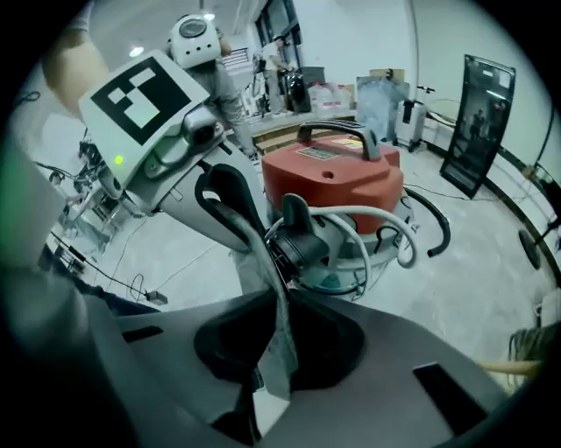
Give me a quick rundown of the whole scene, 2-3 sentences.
Fisheye view of an indoor workspace with a pale floor, with gripper parts and a black-and-white marker in the foreground. A red-topped machine with a pale hose sits in the middle, and a tall dark panel stands to the right. Further back there's a cluttered counter and people by the windows.
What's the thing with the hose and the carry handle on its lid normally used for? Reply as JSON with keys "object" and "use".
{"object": "canister vacuum cleaner", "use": "sucking up dust and debris from floors and surfaces"}
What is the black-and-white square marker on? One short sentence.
It's on a white plate at the upper left.
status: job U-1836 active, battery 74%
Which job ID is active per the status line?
U-1836
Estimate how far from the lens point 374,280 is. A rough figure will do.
The range from the camera to point 374,280 is 413mm.
